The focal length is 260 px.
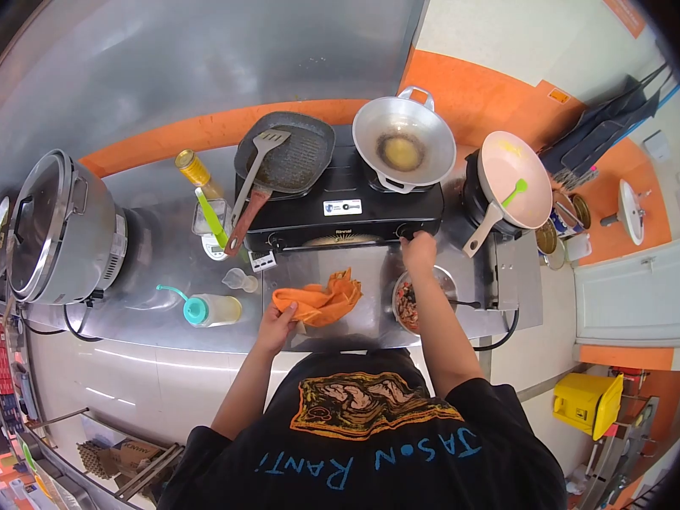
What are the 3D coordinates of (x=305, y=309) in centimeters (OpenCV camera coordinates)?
(-7.8, 12.3, 58.6)

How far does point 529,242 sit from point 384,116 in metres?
0.65

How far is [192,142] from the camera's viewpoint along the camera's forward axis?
0.94m

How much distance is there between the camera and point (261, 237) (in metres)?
0.73

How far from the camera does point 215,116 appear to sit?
83.8cm

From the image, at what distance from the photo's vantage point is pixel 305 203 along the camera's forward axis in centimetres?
70.2

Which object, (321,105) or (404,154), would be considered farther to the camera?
(321,105)

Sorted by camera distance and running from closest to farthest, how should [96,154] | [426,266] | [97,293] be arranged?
1. [426,266]
2. [97,293]
3. [96,154]

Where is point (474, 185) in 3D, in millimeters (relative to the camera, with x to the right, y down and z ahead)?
(410, -213, 708)

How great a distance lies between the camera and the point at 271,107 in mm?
846

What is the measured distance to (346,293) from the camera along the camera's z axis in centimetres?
69.7

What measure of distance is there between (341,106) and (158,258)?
887mm

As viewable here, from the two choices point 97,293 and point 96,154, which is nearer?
point 97,293

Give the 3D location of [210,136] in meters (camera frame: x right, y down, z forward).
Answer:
(-0.542, -0.512, 0.935)

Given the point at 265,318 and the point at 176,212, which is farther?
the point at 176,212

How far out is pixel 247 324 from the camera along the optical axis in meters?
0.71

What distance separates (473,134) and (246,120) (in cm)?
94.2

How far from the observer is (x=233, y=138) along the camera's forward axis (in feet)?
3.21

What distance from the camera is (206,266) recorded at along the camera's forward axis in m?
0.77

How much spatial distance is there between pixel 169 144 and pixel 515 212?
1374mm

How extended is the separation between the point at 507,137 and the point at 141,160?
151.6 centimetres

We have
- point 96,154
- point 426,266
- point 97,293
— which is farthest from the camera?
point 96,154

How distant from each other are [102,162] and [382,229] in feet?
4.47
